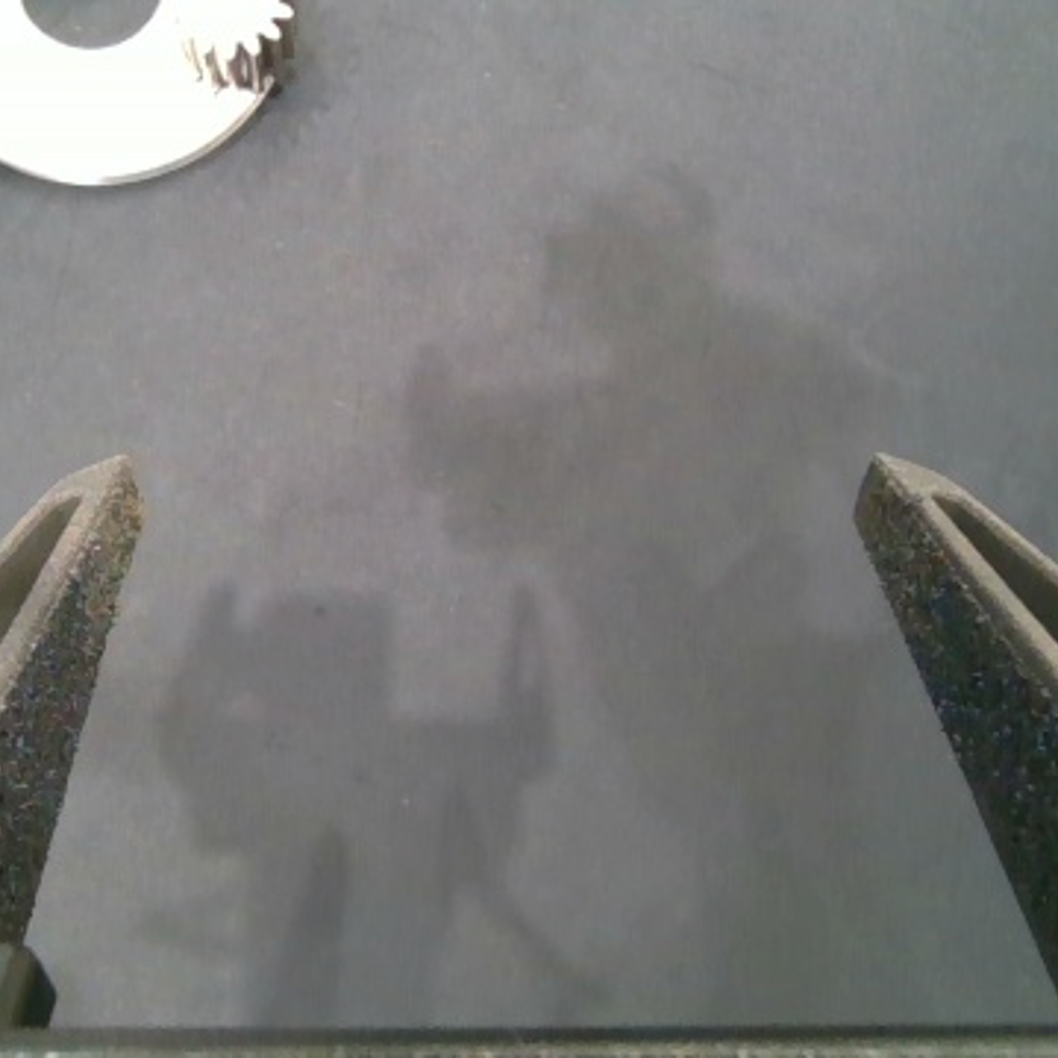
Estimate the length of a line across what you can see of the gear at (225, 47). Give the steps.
Actual span ≈ 3.5 cm
Opposite edges: (183, 47), (292, 47)
Apparent span = 292 − 183 = 109 px
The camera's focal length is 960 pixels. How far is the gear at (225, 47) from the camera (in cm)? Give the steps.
Distance = focal length × actual span / apparent span = 960 × 3.5 / 109 = 30.8 cm
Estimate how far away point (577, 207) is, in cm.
33.9
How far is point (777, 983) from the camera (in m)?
0.33
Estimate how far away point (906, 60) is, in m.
0.35
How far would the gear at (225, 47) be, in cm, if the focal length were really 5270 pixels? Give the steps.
Distance = focal length × actual span / apparent span = 5270 × 3.5 / 109 = 169.2 cm
